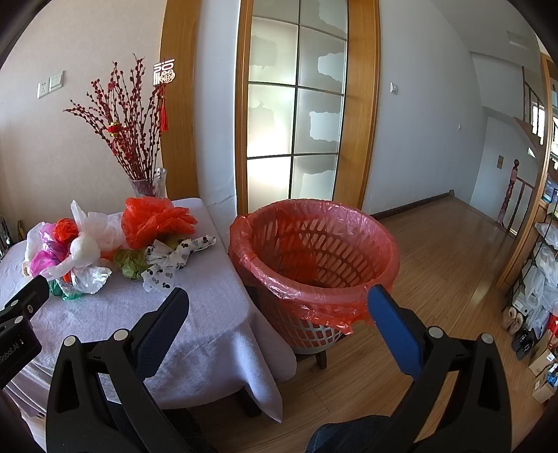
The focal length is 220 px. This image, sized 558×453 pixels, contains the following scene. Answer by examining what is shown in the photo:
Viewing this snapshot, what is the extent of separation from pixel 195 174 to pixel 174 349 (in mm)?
910

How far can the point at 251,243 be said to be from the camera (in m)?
0.35

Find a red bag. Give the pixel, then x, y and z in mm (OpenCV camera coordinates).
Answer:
[314, 258], at (90, 79, 533)

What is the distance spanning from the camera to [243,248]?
32.3cm

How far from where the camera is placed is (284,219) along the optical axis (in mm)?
471

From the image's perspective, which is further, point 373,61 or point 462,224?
point 462,224

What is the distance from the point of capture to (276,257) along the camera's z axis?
49.5cm

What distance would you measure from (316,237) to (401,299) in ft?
3.14

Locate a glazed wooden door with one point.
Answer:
(296,115)

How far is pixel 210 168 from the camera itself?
3.290 feet

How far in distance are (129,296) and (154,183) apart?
47.7cm

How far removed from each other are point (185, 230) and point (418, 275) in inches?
59.76

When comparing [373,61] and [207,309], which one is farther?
[373,61]

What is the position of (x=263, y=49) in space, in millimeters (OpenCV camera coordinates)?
(-94, -1128, 1020)

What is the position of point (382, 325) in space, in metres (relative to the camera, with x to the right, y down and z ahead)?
(0.050, 0.047, 0.087)

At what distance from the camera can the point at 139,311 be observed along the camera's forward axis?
21.3cm

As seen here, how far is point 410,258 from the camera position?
1430 mm

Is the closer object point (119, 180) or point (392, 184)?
point (119, 180)

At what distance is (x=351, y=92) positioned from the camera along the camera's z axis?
1.37m
